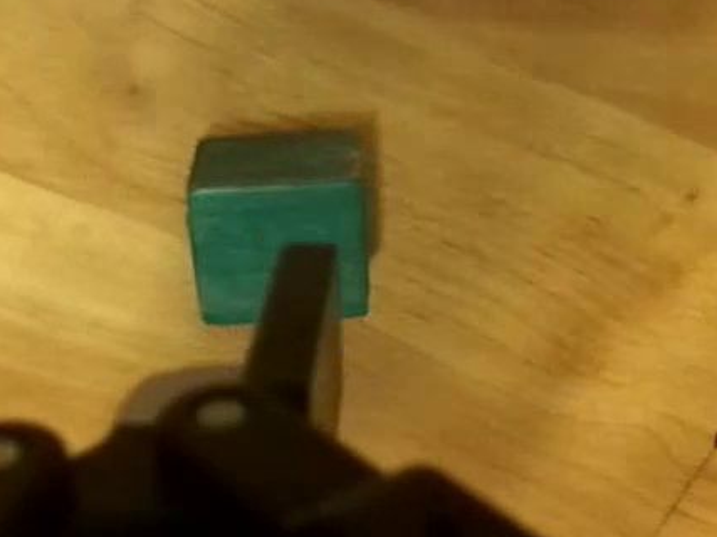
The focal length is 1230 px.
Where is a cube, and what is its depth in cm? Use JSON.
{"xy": [237, 242], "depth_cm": 27.7}
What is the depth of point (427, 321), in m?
0.32
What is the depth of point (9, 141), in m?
0.29
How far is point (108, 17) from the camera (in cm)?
27.8
